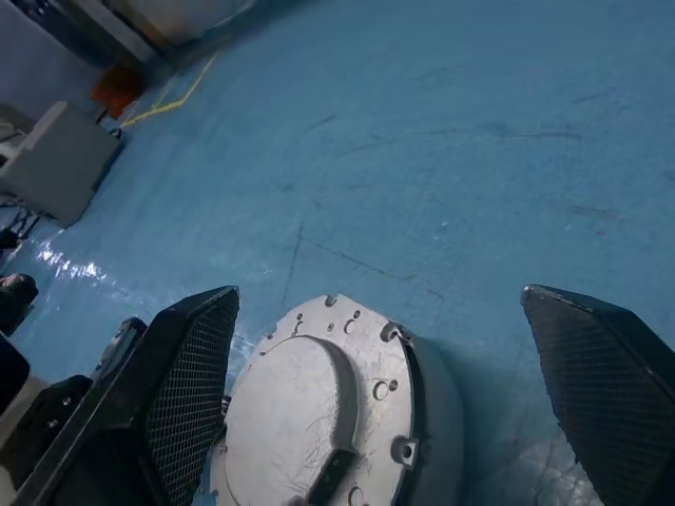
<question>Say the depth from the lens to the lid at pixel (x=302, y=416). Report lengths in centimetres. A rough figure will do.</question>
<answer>About 14 centimetres.</answer>
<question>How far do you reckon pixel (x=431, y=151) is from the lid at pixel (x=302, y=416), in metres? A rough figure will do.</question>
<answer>About 0.16 metres.</answer>
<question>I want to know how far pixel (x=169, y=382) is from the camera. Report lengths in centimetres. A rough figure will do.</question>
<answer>About 7 centimetres.</answer>
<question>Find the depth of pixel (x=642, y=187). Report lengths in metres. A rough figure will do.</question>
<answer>About 0.16 metres.</answer>
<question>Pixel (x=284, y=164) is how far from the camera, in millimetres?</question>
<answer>About 333 millimetres.</answer>
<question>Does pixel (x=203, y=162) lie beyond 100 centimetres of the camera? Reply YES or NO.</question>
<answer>NO.</answer>
